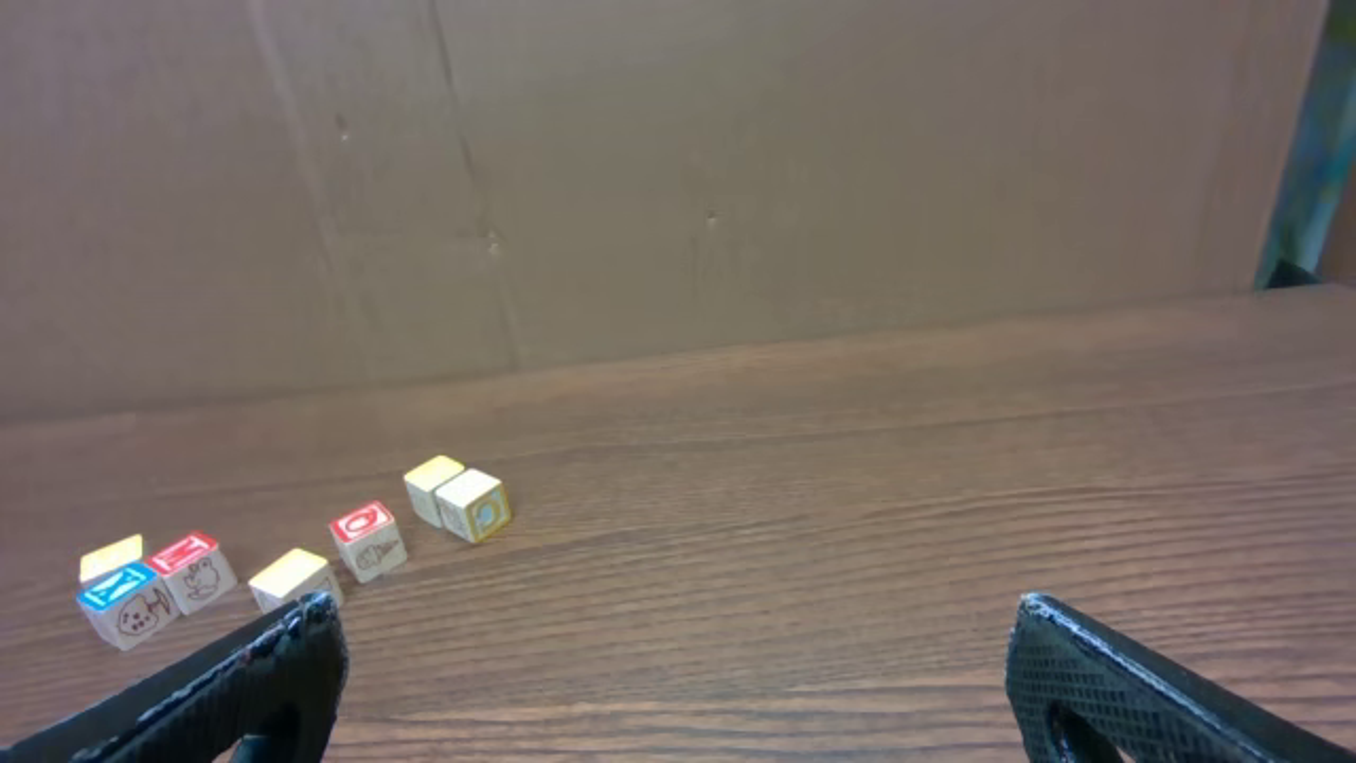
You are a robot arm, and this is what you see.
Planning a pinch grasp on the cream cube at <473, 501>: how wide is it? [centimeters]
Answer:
Approx. 4.2 centimeters
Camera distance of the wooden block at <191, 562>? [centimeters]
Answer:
Approx. 38.8 centimeters
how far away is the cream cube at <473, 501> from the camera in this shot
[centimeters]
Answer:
Approx. 41.0 centimeters
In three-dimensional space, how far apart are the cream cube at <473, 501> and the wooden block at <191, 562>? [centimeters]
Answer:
Approx. 16.0 centimeters
